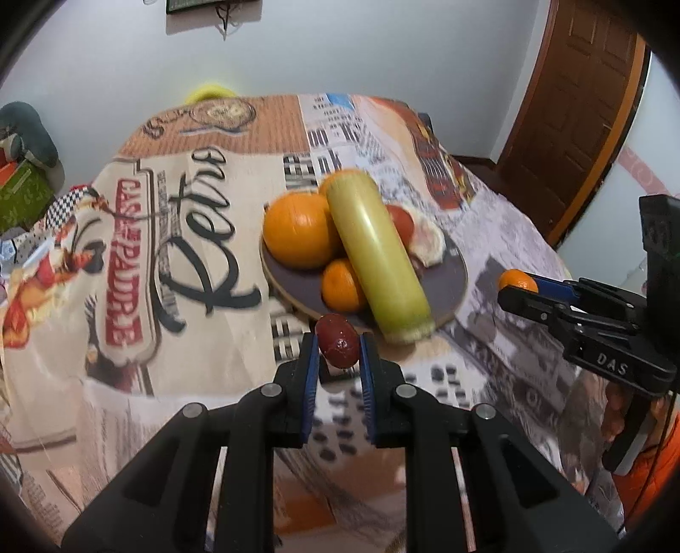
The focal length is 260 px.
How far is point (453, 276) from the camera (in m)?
0.232
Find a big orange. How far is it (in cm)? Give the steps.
Pixel: (299, 236)
Edges: (286, 193), (311, 269)
Span in pixels = sqrt((311 - 286)**2 + (269 - 193)**2) = 80 px
Actual span ~ 6.4 cm
Depth = focal length * actual span / span in pixels = 260 * 6.4 / 80 = 20.8 cm
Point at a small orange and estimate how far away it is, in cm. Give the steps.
Pixel: (342, 285)
Edges: (329, 263), (350, 313)
Span in pixels = sqrt((350 - 329)**2 + (313 - 263)**2) = 54 px
Actual span ~ 3.8 cm
Depth = focal length * actual span / span in pixels = 260 * 3.8 / 54 = 18.3 cm
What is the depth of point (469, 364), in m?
0.187
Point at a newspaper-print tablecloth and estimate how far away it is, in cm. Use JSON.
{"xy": [178, 238], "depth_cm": 21.8}
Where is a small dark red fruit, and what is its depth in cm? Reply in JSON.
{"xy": [337, 347], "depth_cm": 11.1}
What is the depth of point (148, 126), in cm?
30.5
